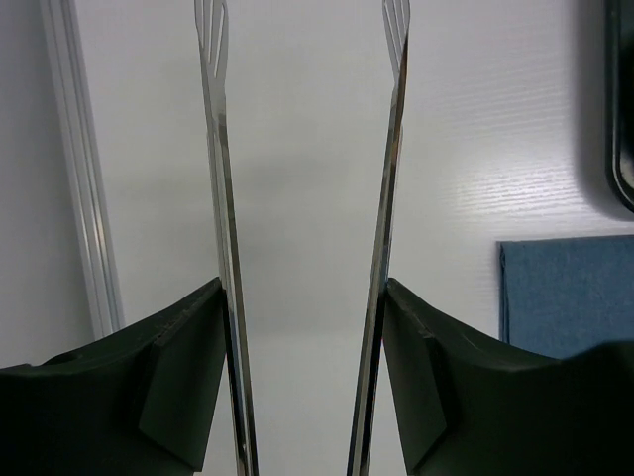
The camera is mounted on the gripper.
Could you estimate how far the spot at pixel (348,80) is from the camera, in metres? Roughly 0.279 m.
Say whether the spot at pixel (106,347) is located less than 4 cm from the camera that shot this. no
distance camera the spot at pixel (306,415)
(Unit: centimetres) The spot at pixel (306,415) sits about 31.5 cm away.
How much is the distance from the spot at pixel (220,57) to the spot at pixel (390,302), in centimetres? It's about 25.3 cm.
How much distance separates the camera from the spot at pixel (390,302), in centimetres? That's 12.7 cm.
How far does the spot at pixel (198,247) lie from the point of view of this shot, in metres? I'd estimate 0.317 m.
